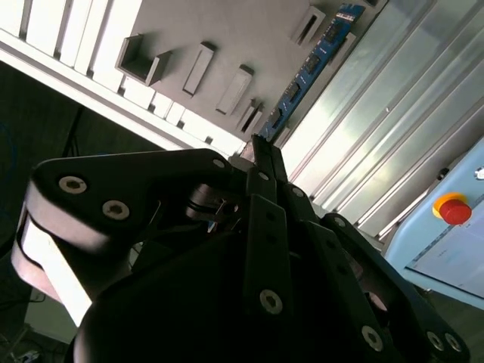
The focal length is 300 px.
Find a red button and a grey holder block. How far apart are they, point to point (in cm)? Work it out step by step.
Red button: at (456, 212), depth ≈ 33.0 cm
Grey holder block: at (147, 71), depth ≈ 32.3 cm
Offset in the image plane ≈ 37.5 cm
Depth offset = 33.0 - 32.3 = 0.7 cm
Total distance = √(offset in the image plane² + depth offset²) = √(37.5² + 0.7²) = 37.5 cm
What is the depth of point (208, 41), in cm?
31.4
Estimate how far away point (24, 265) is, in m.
0.088
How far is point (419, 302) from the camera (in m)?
0.097
